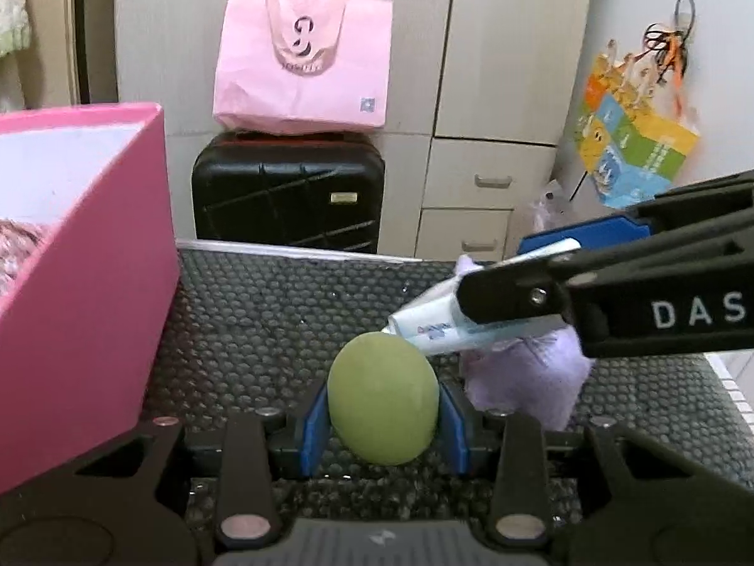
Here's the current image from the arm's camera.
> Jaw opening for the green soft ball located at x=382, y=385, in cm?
3.2
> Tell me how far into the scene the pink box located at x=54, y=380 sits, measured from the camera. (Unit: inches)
4.4
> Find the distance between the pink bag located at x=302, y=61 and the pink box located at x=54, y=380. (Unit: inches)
31.2
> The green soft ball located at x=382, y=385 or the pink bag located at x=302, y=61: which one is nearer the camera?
green soft ball
